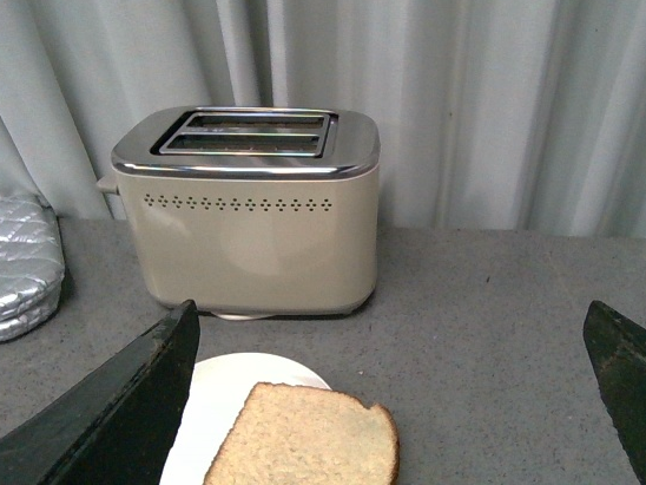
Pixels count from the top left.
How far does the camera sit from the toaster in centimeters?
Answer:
Maybe 41.5 centimetres.
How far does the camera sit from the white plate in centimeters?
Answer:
Maybe 42.6 centimetres.
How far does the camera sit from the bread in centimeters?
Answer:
Maybe 36.1 centimetres.
